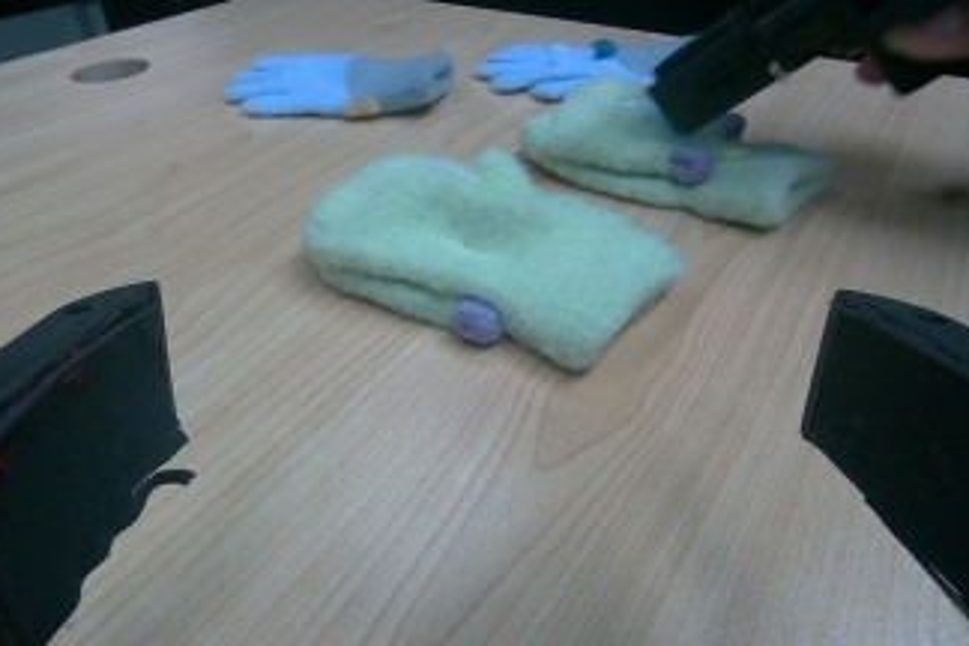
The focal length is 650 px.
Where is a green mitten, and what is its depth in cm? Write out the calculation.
Position in the image: (494, 258)
Edge pixels: (339, 189), (643, 307)
Span in the image = sqrt((643 - 339)^2 + (307 - 189)^2) = 326 px
True span: about 10.5 cm
Distance from the camera = focal length * true span / span in the image = 650 * 10.5 / 326 = 20.9 cm
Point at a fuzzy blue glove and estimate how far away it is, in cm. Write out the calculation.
Position in the image: (309, 85)
Edge pixels: (228, 86), (449, 82)
Span in the image = sqrt((449 - 228)^2 + (86 - 82)^2) = 221 px
True span: about 12.8 cm
Distance from the camera = focal length * true span / span in the image = 650 * 12.8 / 221 = 37.6 cm
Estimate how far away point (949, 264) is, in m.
0.221
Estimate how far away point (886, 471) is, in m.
0.078
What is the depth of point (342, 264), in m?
0.208
